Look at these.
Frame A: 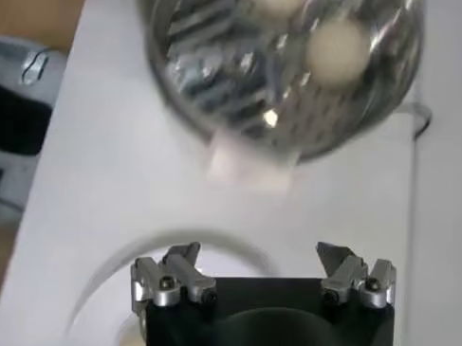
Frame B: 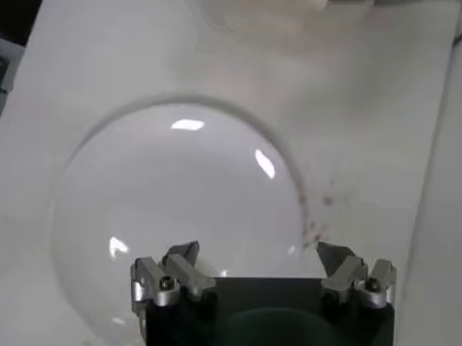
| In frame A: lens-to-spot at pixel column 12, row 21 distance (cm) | 119.5 |
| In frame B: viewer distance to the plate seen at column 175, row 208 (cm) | 41.7 |
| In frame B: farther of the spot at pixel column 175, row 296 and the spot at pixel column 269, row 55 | spot at pixel column 269, row 55 |
